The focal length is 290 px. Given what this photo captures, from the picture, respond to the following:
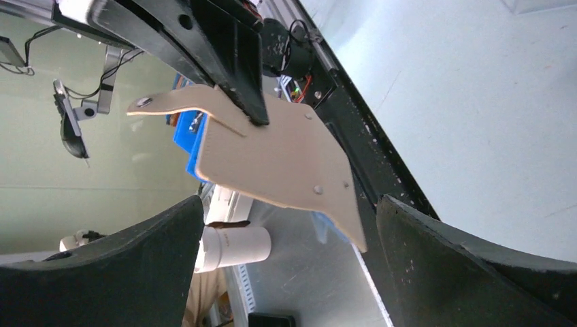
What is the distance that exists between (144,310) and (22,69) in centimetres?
104.1

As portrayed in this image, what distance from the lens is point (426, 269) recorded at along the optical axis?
9.4 cm

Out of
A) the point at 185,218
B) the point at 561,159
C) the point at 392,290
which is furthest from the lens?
the point at 392,290

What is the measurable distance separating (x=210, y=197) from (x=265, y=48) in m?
0.567

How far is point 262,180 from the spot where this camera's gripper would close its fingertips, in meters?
0.030

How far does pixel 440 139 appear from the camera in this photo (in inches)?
15.18

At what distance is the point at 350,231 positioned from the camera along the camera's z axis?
19.7 centimetres

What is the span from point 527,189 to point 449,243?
0.306 metres

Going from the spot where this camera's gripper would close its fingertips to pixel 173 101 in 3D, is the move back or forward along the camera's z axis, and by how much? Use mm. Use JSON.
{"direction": "forward", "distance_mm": 24}

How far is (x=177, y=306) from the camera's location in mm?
113

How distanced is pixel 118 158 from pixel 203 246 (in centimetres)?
116.1

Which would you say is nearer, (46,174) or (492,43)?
(492,43)

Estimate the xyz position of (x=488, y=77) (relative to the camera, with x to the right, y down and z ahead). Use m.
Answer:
(0.236, -0.104, 0.346)

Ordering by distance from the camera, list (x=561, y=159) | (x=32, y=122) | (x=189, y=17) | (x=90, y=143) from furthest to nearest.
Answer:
(x=90, y=143) > (x=32, y=122) > (x=561, y=159) > (x=189, y=17)

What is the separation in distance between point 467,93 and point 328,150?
0.812ft

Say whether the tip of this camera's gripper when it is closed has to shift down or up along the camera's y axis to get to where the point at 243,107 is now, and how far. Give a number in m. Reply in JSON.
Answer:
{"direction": "up", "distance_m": 0.055}

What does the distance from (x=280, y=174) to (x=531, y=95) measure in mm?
306

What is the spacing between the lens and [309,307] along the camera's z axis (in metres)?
0.547

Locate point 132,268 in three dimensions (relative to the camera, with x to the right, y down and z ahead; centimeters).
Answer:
(-4.4, 2.9, 8.1)

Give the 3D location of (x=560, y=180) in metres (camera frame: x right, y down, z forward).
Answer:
(0.269, 0.015, 0.289)

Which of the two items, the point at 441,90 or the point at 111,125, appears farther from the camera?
the point at 111,125

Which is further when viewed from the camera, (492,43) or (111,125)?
(111,125)

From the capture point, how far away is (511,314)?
0.198ft

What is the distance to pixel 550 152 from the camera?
0.973 feet

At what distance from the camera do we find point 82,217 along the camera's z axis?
1.650 metres

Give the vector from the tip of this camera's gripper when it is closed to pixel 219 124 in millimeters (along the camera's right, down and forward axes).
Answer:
(-42, -41, 26)

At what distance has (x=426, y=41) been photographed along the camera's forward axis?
1.347 feet
